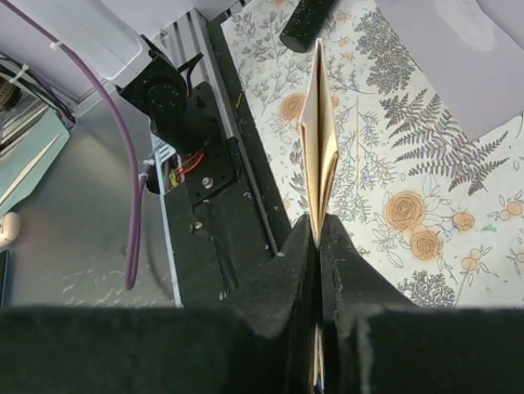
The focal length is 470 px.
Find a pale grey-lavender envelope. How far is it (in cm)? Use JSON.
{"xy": [484, 75], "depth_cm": 45.6}
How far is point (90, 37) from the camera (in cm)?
46.7
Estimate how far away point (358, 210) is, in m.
0.470
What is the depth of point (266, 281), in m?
0.091
